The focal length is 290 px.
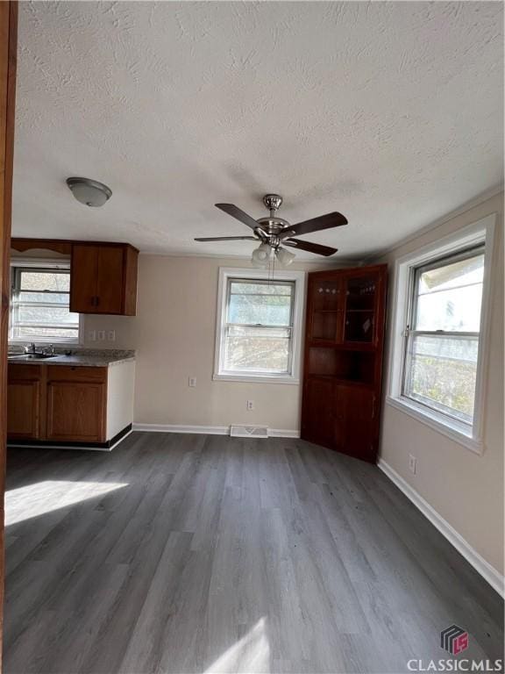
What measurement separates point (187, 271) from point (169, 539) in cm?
289

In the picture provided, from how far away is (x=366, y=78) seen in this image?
3.42 feet

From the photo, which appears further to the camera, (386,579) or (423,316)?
(423,316)

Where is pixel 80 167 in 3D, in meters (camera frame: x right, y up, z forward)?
(-1.03, 1.01, 1.73)

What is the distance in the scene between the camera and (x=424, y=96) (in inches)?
43.5

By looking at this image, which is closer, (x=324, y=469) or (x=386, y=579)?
(x=386, y=579)

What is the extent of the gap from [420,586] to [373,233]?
2.60 m

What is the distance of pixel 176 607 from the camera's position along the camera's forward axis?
141cm

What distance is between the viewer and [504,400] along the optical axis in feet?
5.42

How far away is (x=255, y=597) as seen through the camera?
4.88 feet

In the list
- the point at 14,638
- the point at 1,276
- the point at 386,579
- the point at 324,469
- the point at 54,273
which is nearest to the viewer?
the point at 1,276

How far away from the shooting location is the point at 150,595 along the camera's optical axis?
1474 mm

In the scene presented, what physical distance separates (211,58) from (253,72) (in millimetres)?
151

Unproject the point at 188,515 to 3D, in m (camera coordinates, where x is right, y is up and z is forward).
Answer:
(-0.47, -1.30, 2.12)

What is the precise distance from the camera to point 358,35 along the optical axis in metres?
0.90

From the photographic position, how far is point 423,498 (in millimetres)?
2320

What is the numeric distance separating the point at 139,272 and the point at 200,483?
2.63 meters

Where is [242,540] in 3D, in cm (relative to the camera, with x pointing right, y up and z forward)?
(-7, -133, 189)

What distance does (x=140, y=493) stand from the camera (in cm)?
238

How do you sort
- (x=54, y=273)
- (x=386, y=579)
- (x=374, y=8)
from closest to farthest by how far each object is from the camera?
(x=374, y=8) < (x=386, y=579) < (x=54, y=273)

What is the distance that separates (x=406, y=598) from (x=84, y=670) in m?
1.51

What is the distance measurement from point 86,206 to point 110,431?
7.39 feet

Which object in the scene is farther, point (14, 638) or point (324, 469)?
point (324, 469)
